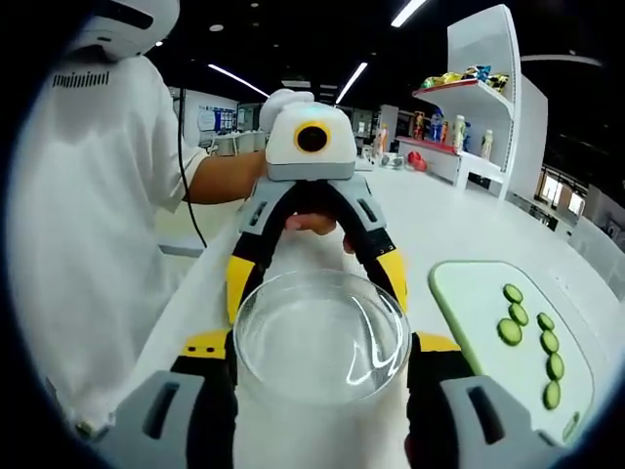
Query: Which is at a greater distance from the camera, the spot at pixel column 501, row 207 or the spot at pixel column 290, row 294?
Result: the spot at pixel column 501, row 207
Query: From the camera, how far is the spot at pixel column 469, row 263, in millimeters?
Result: 224 millimeters
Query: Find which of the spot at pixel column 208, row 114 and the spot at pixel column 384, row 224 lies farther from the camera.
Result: the spot at pixel column 208, row 114
